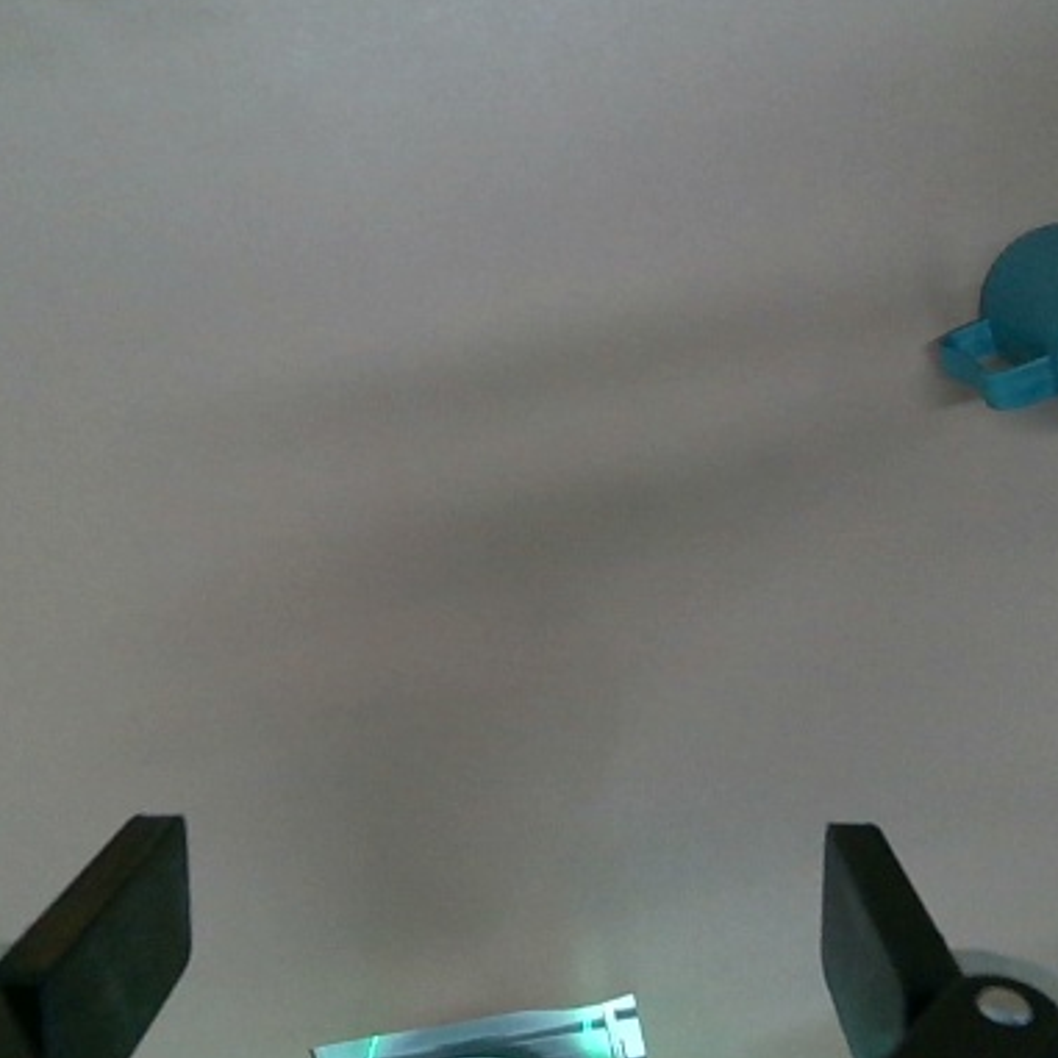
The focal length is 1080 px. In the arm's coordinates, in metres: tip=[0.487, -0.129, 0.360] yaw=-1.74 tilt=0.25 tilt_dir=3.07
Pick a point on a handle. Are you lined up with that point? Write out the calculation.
Handle: at (967, 351)
Spot straight below the gripper: (534, 313)
Error right in the image ~ 0.194 m
Error up in the image ~ -0.014 m
Image right, in the arm's axes = (cos(yaw), sin(yaw)) = (cos(-1.74), sin(-1.74)) = (-0.168, -0.986)
Image up, in the arm's axes = (-sin(yaw), cos(yaw)) = (0.986, -0.168)
Move = error right * image right + error up * image up = 0.194 * (-0.168, -0.986) + (-0.014) * (0.986, -0.168) = (-0.046, -0.189) m
Target = tip + move = (0.487, -0.129) + (-0.046, -0.189) = (0.441, -0.318) m
Distance to move = sqrt((-0.046)**2 + (-0.189)**2) = 0.195 m
Lined up (within 0.02 m)? 0.195 >= 0.02, so no
